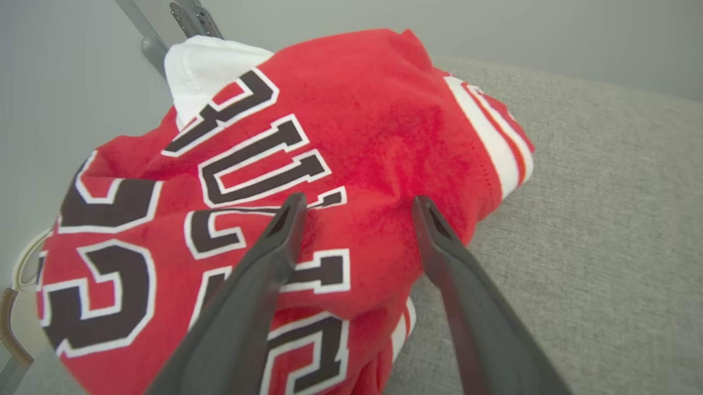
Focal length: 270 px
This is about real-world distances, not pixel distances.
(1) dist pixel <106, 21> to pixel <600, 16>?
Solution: approx. 67 centimeters
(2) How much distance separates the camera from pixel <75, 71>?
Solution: approx. 36 centimeters
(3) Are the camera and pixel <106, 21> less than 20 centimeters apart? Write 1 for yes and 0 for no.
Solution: 0
